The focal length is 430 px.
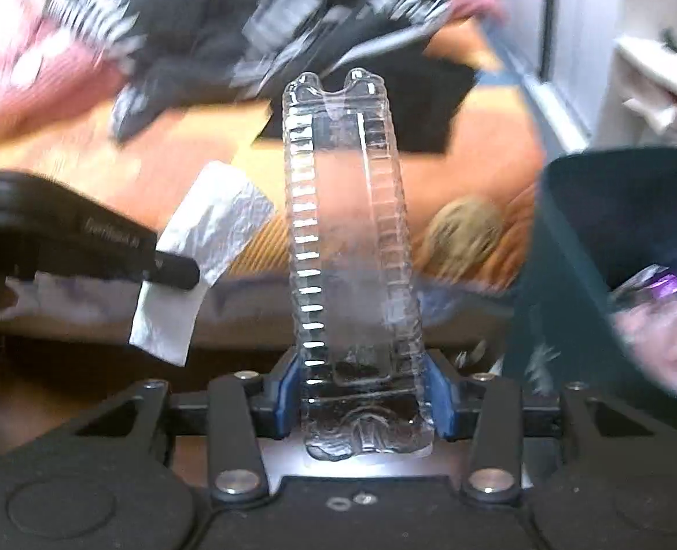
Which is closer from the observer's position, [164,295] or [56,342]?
[164,295]

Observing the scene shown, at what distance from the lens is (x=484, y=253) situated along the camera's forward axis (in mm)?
408

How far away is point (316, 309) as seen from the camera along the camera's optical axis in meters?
0.13

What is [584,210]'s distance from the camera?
1.114 feet

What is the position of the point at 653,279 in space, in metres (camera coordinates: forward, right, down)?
(0.359, 0.324, 0.008)

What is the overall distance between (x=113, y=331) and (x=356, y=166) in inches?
22.94

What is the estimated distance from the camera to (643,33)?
528mm

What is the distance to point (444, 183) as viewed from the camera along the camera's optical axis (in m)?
0.40

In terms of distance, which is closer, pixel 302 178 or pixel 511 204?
pixel 302 178

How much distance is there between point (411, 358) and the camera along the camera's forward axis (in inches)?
4.81

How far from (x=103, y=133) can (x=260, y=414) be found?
65.1 cm

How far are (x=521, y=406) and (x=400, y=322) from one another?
4.9cm

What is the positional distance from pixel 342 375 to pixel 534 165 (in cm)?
36.2

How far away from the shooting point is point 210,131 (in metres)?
0.52

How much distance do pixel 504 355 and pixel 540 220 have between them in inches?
8.49

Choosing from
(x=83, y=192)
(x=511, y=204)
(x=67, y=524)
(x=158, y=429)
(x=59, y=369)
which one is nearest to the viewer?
(x=67, y=524)

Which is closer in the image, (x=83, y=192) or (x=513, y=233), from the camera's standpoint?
(x=513, y=233)

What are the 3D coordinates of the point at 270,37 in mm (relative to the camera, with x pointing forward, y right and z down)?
(535, -100, -331)

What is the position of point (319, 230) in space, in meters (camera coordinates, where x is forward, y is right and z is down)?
(0.132, -0.006, -0.014)

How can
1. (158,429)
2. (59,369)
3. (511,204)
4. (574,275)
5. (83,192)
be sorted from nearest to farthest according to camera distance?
(158,429)
(574,275)
(511,204)
(83,192)
(59,369)

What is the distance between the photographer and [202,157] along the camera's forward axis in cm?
48.2

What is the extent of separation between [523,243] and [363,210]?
324 mm

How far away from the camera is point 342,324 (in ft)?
0.41
